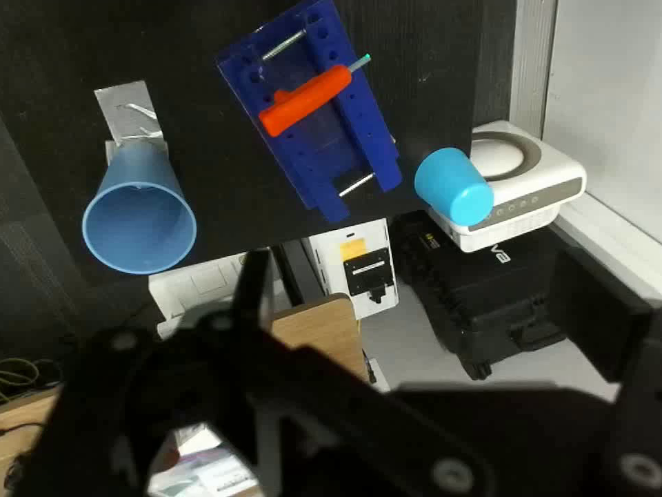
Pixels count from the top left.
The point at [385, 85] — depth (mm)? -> 553 mm.
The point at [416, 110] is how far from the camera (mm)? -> 582 mm.
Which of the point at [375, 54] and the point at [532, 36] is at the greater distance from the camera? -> The point at [532, 36].
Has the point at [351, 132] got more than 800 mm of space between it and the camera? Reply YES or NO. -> NO.
